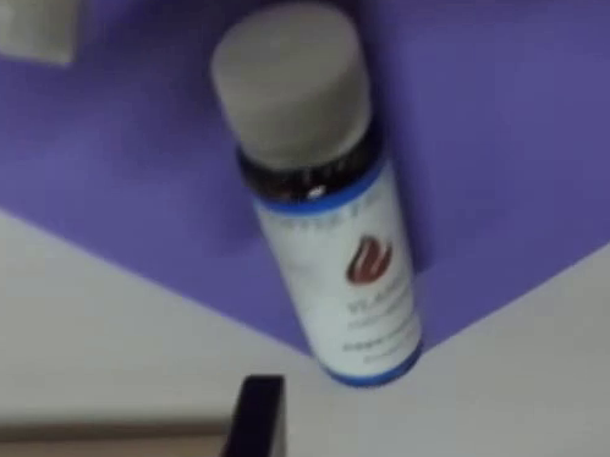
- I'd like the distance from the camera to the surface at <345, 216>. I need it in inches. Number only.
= 5.9
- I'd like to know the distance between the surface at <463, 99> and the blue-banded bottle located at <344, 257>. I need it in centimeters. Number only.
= 3.7
